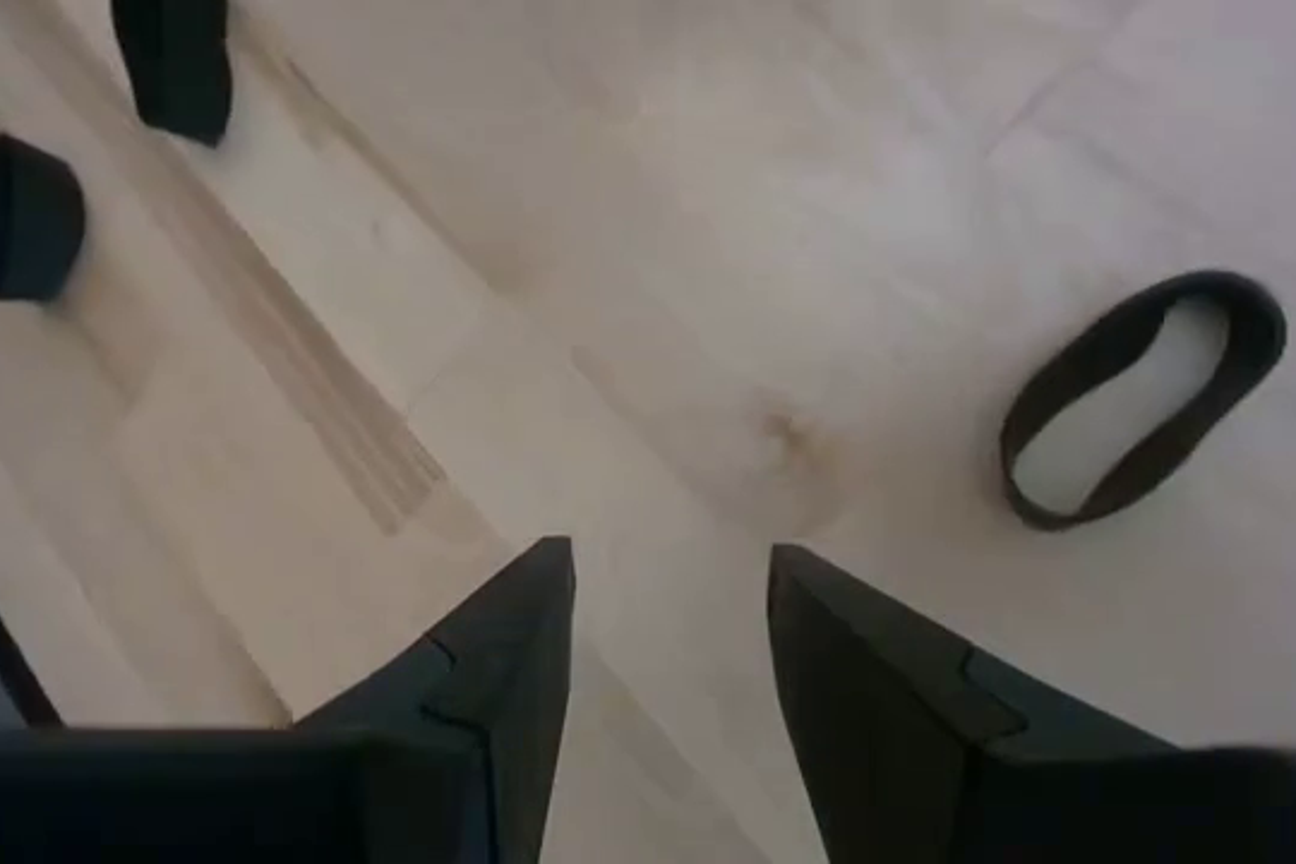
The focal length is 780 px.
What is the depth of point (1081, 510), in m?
0.15
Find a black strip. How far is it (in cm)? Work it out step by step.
Position in the image: (1114, 344)
Edges: (1079, 338), (1191, 450)
Size in the image = sqrt((1191 - 1079)^2 + (450 - 338)^2) = 158 px
Real size ≈ 2.7 cm
Distance = focal length * real size / size in the image = 780 * 2.7 / 158 = 13.3 cm
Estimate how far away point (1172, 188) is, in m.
0.15
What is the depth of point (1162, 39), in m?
0.14
